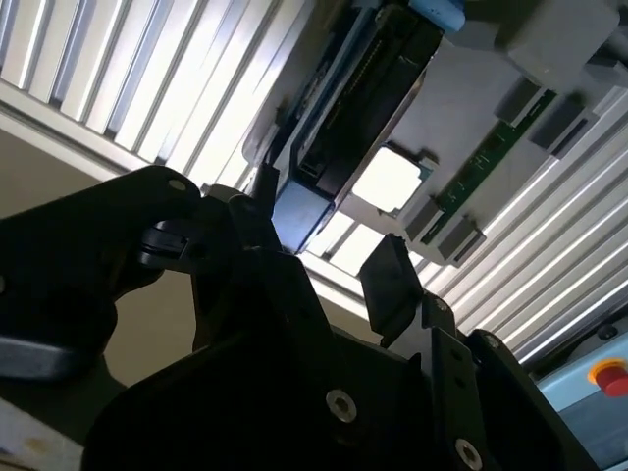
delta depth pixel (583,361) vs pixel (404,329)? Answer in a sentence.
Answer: The gap is 252mm.
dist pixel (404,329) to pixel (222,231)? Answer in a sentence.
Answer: My estimate is 61mm.
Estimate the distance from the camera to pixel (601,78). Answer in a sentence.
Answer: It's about 259mm away.
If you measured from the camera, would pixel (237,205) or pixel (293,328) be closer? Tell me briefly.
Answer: Pixel (293,328), I think.
